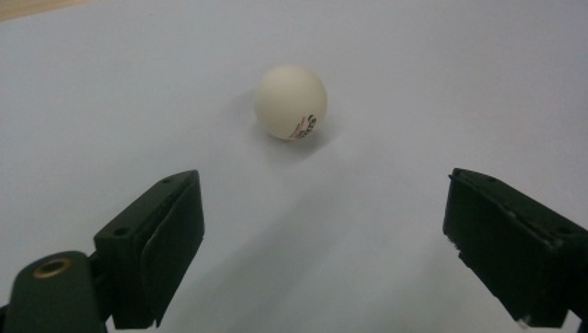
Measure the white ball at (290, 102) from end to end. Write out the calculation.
Physical size: about 3.7 cm
Edge pixels: (290, 65), (290, 139)
Size in the image = 139 - 65 = 74 px
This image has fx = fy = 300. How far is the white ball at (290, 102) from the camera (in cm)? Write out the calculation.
Distance from the camera = focal length * physical size / size in the image = 300 * 3.7 / 74 = 15.0 cm
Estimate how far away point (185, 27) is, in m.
0.23
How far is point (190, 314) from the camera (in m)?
0.12
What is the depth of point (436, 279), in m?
0.14
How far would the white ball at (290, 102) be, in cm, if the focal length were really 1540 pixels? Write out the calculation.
Distance from the camera = focal length * physical size / size in the image = 1540 * 3.7 / 74 = 77.0 cm
